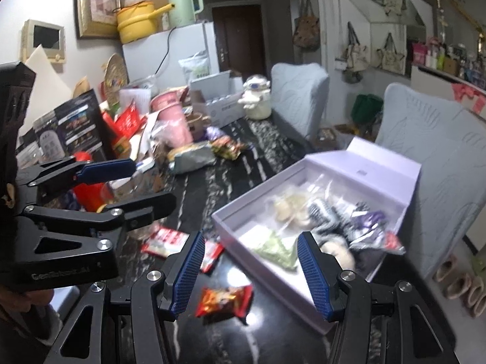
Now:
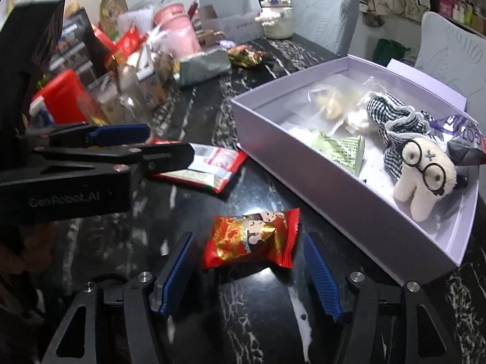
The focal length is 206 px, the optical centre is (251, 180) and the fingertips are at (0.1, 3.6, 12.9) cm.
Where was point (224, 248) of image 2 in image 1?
[209, 305]
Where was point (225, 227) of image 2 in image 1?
[209, 295]
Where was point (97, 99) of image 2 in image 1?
[111, 185]
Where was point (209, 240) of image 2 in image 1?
[200, 302]
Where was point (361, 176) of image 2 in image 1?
[298, 262]
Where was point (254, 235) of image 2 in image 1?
[224, 299]
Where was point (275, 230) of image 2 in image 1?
[235, 297]
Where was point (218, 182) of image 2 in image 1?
[204, 265]
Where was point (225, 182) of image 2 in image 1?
[209, 266]
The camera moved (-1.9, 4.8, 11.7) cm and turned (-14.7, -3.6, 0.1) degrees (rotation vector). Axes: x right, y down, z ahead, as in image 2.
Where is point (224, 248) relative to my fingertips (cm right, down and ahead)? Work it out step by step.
In image 1: (209, 305)
Lens distortion: too large to triangulate
Estimated depth ≈ 12.5 cm
Right of the camera ≈ -1.7 cm
Down from the camera ≈ 4.3 cm
From the fingertips = (right, down, depth) - fingertips = (-1.7, 4.3, 12.5) - (0.1, 3.6, 12.9) = (-1.8, 0.7, -0.4) cm
Between the fingers? yes
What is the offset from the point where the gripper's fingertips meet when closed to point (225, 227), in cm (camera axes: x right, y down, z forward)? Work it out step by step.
In image 1: (209, 295)
Lens distortion: too large to triangulate
Estimated depth ≈ 13.3 cm
Right of the camera = (x - centre x) · depth / focal length = (225 - 251) · 13.3 / 206 = -1.7 cm
Down from the camera = (y - centre y) · depth / focal length = (227 - 180) · 13.3 / 206 = 3.0 cm
From the fingertips = (right, down, depth) - fingertips = (-1.7, 3.0, 13.3) - (0.1, 3.6, 12.9) = (-1.8, -0.6, 0.4) cm
Between the fingers? maybe
